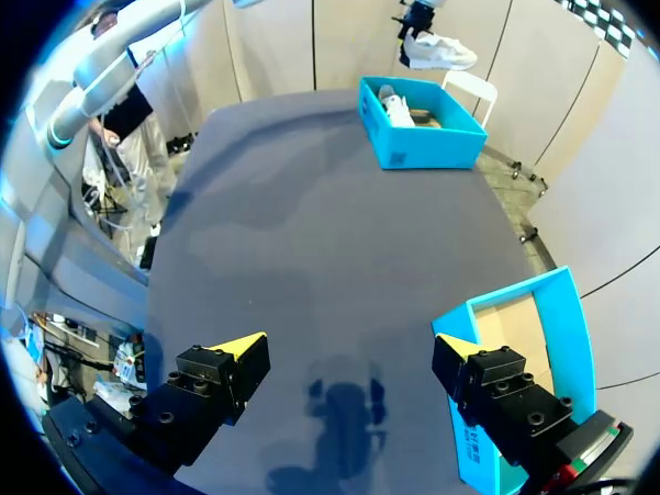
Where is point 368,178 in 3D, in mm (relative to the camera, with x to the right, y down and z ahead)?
(97, -180, 576)

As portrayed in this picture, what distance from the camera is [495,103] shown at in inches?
53.01

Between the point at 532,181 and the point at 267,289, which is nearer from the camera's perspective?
the point at 267,289

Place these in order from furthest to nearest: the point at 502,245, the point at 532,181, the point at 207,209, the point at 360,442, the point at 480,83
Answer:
the point at 532,181 > the point at 480,83 > the point at 207,209 > the point at 502,245 > the point at 360,442

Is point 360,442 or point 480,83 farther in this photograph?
point 480,83

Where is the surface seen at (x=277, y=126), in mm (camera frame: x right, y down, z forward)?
(-192, -421, 717)

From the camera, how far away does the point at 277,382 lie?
14.05 inches

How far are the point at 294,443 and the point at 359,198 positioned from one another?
1.791 feet

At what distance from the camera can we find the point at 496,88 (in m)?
1.22

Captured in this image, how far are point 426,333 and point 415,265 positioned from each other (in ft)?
0.47

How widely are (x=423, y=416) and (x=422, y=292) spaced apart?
0.25 meters

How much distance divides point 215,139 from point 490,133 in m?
2.24

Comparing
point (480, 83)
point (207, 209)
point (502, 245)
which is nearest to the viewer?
point (502, 245)

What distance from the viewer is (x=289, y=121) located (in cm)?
73.0

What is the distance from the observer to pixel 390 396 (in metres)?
0.34

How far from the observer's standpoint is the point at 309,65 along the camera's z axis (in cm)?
136.1

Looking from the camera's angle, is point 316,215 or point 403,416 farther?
point 316,215

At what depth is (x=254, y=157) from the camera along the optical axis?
2.095 feet

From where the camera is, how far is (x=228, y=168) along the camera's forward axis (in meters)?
0.62

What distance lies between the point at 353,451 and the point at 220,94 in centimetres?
254.2

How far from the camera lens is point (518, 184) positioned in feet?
5.30

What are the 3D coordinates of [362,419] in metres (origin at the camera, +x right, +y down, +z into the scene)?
(0.050, 0.300, 0.318)

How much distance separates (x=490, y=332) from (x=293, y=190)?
22.07 inches
